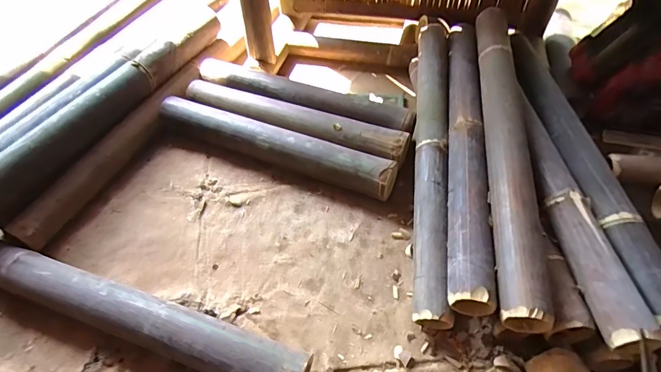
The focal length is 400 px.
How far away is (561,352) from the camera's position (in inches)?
21.11

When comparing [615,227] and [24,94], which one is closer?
[615,227]

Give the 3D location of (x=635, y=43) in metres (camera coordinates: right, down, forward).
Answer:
(0.556, -0.261, 0.757)

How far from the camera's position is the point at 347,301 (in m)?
0.644

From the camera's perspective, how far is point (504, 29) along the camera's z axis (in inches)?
32.98

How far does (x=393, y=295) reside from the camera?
65.0 cm

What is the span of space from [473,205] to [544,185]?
0.124m

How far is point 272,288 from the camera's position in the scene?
26.01 inches

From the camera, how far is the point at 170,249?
70.4 cm

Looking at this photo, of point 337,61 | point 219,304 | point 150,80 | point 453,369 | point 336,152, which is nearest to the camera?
point 453,369

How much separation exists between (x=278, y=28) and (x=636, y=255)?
0.904 meters

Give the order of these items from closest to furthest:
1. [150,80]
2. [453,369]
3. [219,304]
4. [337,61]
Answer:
[453,369] < [219,304] < [150,80] < [337,61]

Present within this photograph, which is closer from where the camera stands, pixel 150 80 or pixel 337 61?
pixel 150 80

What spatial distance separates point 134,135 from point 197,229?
0.273 m

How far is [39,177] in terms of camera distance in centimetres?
66.6

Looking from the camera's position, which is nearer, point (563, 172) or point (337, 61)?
point (563, 172)

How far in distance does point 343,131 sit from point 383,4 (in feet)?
1.528

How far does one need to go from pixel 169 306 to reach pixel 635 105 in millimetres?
913

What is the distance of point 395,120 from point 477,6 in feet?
1.413

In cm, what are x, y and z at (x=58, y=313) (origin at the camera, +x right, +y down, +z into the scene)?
(-41.3, 19.4, 58.7)

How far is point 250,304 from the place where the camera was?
0.641 m

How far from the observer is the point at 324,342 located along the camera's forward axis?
60.1 centimetres

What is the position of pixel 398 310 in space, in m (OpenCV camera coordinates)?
(0.105, 0.195, 0.633)
